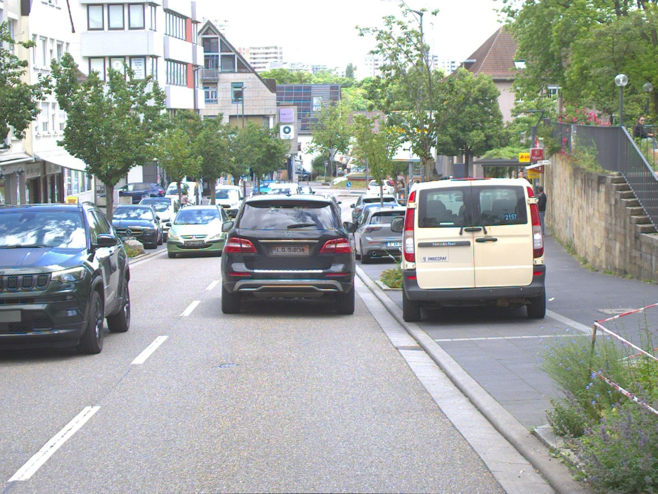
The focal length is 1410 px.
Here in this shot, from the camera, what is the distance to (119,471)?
330 inches

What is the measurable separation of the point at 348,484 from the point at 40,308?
24.1ft

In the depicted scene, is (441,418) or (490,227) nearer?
(441,418)

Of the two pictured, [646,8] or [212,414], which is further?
[646,8]

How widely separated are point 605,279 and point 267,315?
28.0ft

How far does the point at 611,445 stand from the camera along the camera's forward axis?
7.51 meters

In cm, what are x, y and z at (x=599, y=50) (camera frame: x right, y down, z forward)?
(946, -684, 4939)

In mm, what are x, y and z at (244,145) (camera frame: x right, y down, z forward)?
(-4356, -5201, 72902)

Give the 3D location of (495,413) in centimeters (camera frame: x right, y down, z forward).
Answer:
(128, 126, 1083)

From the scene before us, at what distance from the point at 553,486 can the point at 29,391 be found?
5567 millimetres

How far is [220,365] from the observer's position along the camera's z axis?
13933 mm

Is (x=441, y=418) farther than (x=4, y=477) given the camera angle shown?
Yes

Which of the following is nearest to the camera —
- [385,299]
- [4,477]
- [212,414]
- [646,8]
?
[4,477]

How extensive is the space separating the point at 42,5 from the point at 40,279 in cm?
4168

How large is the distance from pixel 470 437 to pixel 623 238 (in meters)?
18.8

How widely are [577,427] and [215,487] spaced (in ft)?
8.60

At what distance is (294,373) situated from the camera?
523 inches

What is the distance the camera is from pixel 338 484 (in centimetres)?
801

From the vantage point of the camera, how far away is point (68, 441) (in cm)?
941

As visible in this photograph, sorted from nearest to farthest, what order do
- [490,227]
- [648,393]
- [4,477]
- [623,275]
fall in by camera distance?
[4,477], [648,393], [490,227], [623,275]

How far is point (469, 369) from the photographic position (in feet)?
44.4

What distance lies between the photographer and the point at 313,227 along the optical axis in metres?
19.2

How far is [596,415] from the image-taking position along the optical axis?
9.22 m
